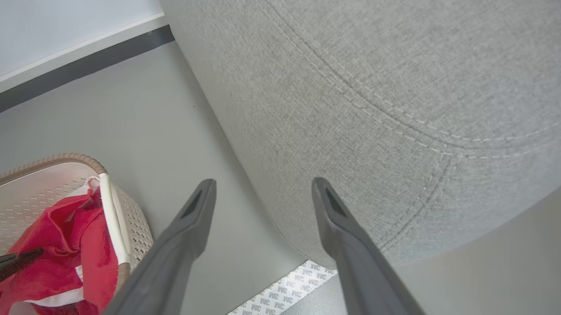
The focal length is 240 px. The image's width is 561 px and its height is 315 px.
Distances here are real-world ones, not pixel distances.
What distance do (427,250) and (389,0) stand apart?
0.513 ft

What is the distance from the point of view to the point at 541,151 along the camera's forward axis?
122 millimetres

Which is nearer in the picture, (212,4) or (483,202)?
(483,202)

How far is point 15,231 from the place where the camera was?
1.131 ft

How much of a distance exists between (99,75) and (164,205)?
36.8 cm

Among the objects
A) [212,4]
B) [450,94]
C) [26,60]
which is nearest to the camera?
[450,94]

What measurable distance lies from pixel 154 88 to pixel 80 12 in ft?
0.63

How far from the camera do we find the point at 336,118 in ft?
0.46

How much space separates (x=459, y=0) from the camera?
0.13 metres

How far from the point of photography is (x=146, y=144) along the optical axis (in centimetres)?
47.3

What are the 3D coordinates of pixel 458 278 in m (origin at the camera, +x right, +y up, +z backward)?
(0.275, -0.187, -0.356)

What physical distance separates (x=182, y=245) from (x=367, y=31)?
5.43 inches

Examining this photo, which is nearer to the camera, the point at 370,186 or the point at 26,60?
the point at 370,186

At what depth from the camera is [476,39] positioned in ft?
0.40

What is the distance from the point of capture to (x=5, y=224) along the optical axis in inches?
12.84

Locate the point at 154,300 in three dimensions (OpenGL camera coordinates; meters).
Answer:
(-0.033, -0.038, -0.059)

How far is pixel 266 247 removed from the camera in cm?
38.8
